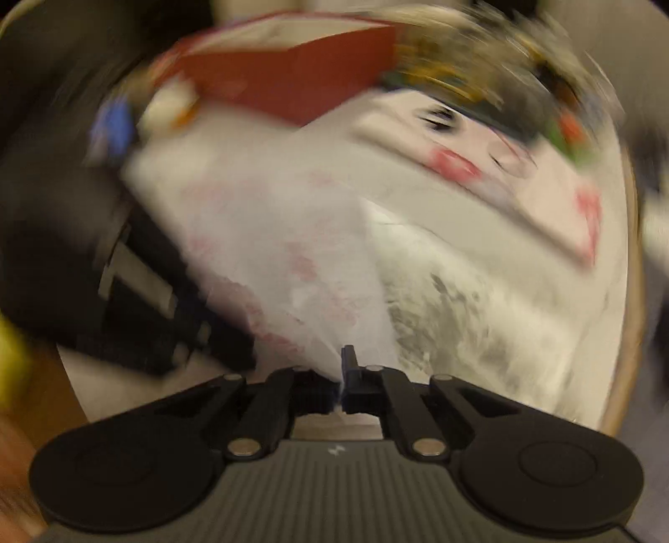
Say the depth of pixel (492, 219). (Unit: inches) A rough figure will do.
10

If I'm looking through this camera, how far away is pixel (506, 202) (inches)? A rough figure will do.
10

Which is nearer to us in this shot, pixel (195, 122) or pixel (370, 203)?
pixel (370, 203)

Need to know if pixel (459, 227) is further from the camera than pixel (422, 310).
yes

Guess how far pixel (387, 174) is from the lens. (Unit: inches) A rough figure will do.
11

